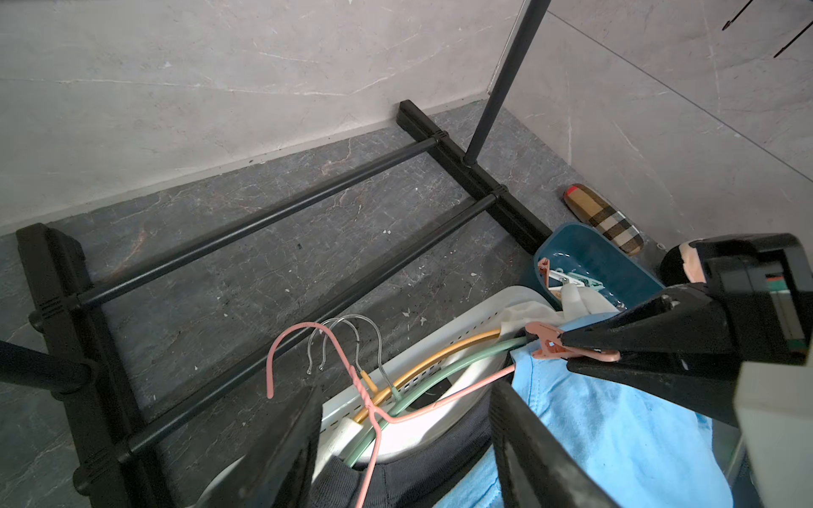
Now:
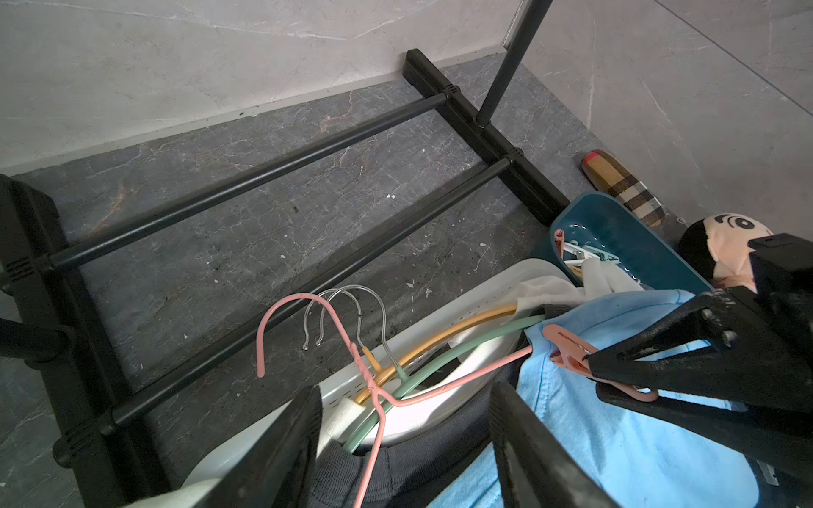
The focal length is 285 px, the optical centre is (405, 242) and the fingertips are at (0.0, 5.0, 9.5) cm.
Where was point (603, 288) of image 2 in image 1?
[581, 310]
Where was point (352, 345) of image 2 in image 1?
[352, 368]
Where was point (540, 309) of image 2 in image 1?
[521, 331]
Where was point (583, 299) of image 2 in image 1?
[562, 321]
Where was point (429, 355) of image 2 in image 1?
[421, 377]
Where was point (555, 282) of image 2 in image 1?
[536, 307]
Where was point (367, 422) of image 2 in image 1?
[365, 439]
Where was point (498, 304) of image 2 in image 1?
[485, 328]
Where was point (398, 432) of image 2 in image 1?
[394, 451]
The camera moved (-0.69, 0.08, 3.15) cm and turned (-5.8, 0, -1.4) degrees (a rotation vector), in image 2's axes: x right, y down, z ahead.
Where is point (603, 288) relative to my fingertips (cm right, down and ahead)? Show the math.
Same point in image 1: (581, 310)
Lens distortion: small
With the camera's turn undone = (581, 310) rotated by (5.8, 0, 1.4) degrees = (576, 284)
Shift in x = 576 - 603 = -27 px
Pixels from centre = 576 - 405 = 171 px
Depth = (focal length · move right - pixels from centre · move ahead) / shift = (285 · (-0.69) - 171 · 3.15) / (-27) = (-196.65 - 538.65) / (-27) = -735.3 / (-27) = 27.2 cm
Right of the camera ≈ 18.9 cm
Down from the camera ≈ 4.1 cm
From the fingertips = (right, down, depth) - fingertips = (18.9, 4.1, 27.2) - (0.0, 5.0, 9.5) = (18.9, -0.9, 17.7) cm
Between the fingers? no
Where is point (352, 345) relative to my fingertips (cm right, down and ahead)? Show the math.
Same point in image 1: (352, 368)
Lens distortion: small, but non-square pixels can throw off triangulation
Depth ≈ 20.1 cm
Right of the camera ≈ -3.7 cm
Down from the camera ≈ 6.8 cm
From the fingertips = (right, down, depth) - fingertips = (-3.7, 6.8, 20.1) - (0.0, 5.0, 9.5) = (-3.7, 1.8, 10.6) cm
Between the fingers? no
